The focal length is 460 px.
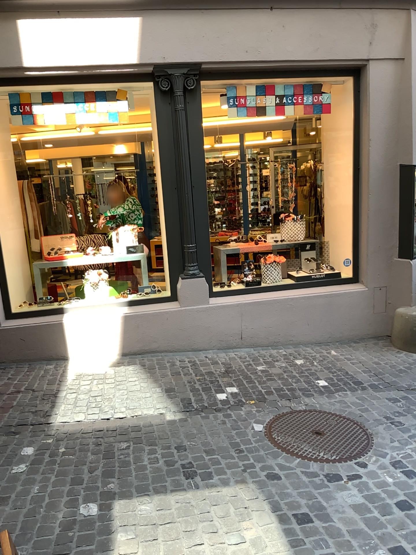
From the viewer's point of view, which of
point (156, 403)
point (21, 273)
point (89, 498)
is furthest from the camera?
point (21, 273)

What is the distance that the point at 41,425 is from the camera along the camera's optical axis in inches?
132

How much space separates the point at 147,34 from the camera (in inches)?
163

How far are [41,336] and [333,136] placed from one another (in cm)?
360

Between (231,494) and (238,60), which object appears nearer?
(231,494)

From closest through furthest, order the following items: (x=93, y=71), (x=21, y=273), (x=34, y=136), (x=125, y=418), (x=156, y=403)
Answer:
(x=125, y=418)
(x=156, y=403)
(x=93, y=71)
(x=34, y=136)
(x=21, y=273)

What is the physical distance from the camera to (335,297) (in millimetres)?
4961

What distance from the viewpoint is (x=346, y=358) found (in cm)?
459

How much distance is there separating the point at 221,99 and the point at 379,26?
1.70 metres

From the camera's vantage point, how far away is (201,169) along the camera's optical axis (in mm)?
4664

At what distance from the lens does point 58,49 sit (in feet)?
13.2

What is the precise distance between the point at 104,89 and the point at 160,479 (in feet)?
11.2

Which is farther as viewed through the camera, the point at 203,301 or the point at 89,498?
the point at 203,301

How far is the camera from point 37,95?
426 cm

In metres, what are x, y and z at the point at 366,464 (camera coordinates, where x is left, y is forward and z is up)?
(-0.96, 2.81, -1.14)

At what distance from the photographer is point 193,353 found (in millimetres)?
4762

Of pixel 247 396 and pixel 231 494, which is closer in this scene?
pixel 231 494

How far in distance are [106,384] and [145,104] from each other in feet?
8.79

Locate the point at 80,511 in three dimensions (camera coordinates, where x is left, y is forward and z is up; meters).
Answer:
(0.66, 2.38, -1.21)

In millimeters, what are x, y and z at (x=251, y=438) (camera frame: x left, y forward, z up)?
(-288, 3143, -1099)

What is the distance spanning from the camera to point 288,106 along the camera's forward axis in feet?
15.5

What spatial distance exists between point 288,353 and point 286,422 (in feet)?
4.74

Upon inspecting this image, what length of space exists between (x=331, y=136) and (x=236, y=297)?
6.47 feet
